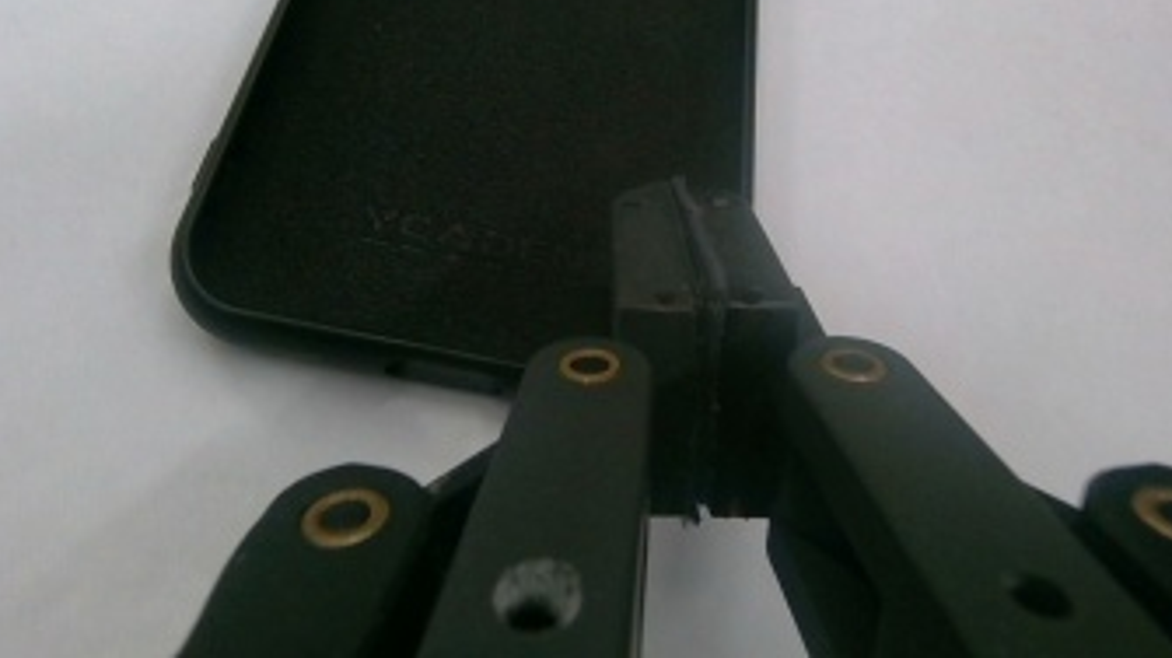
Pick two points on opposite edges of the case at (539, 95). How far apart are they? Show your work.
Physical size ≈ 8.4 cm
Edges: (243, 87), (754, 101)
Size in the image = √((754 − 243)² + (101 − 87)²) = 511 px
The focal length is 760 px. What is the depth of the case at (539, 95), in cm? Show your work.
Depth = focal length × physical size ÷ size in the image = 760 × 8.4 ÷ 511 = 12.5 cm
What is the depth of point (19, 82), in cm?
11.5
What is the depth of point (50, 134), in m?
0.112
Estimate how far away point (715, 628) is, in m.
0.098
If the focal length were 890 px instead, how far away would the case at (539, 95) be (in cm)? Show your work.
Depth = focal length × physical size ÷ size in the image = 890 × 8.4 ÷ 511 = 14.6 cm
